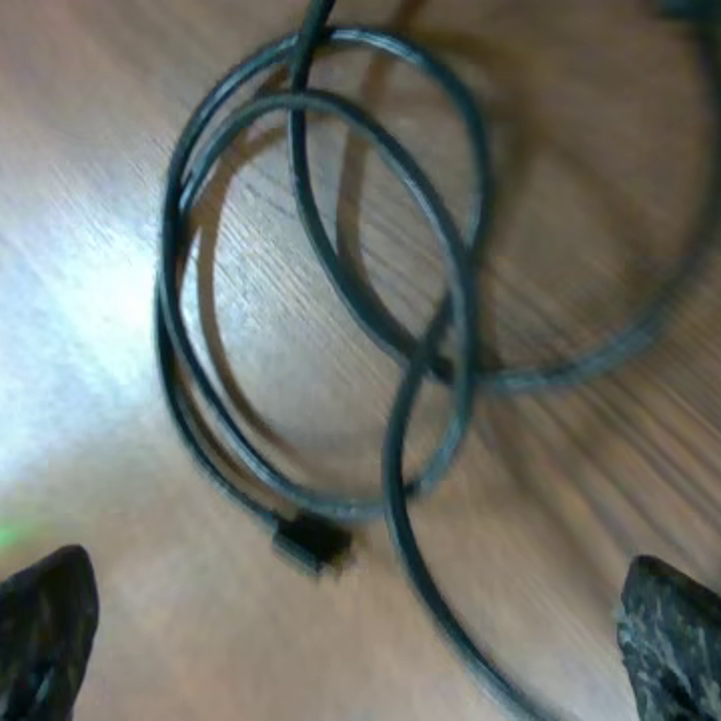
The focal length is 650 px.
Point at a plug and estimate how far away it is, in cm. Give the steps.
Location: (313, 541)
Endpoints: (279, 527), (346, 560)
Size in pixels = √((346 − 279)² + (560 − 527)²) = 75 px
Actual size ≈ 2.4 cm
Depth = focal length × actual size ÷ size in pixels = 650 × 2.4 ÷ 75 = 20.8 cm
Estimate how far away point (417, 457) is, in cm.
19.0
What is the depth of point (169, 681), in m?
0.26
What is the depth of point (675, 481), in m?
0.15
